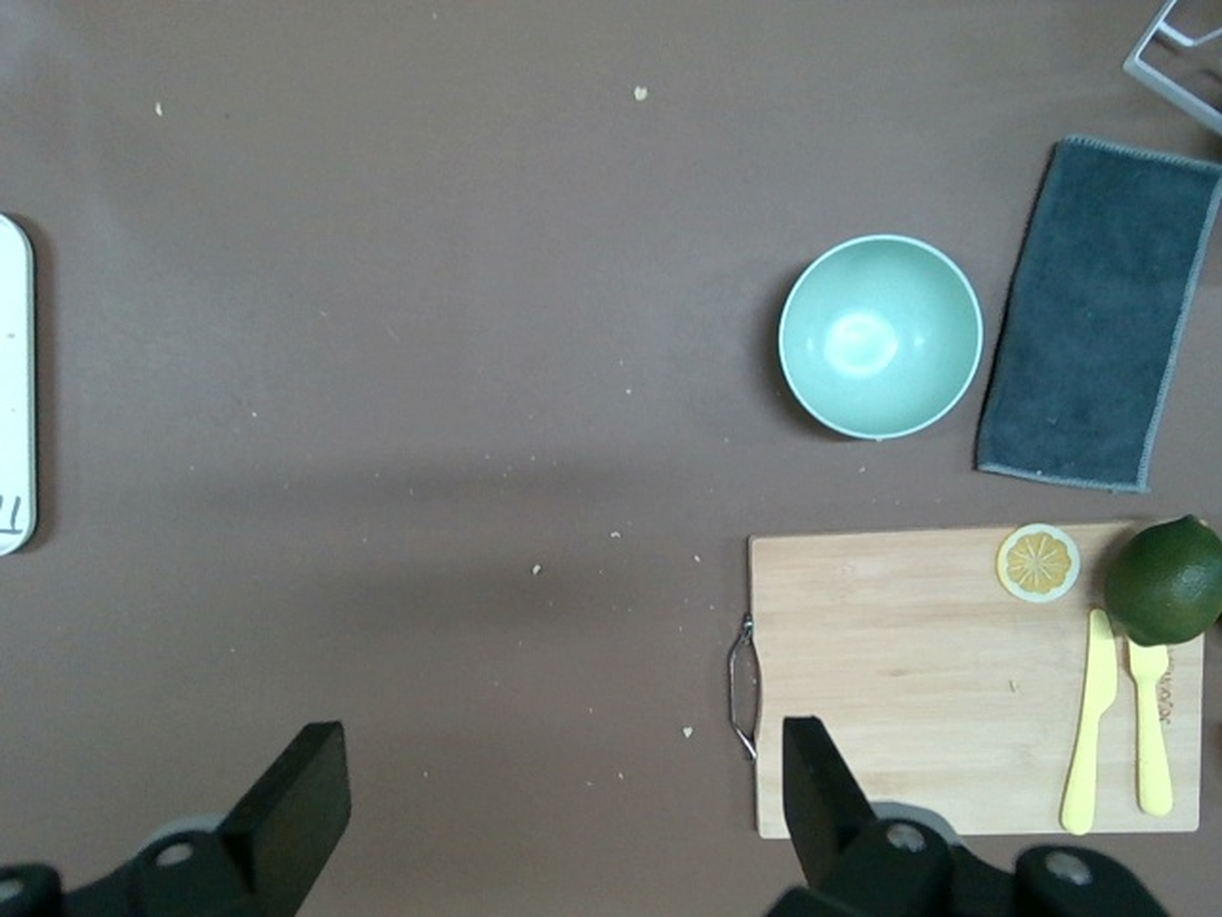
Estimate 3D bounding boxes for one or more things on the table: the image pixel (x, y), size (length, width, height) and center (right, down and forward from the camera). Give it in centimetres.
1. turquoise bowl: [881, 337]; [13.2, 12.7, 4.8]; [18.2, -8.2, 51.3] cm

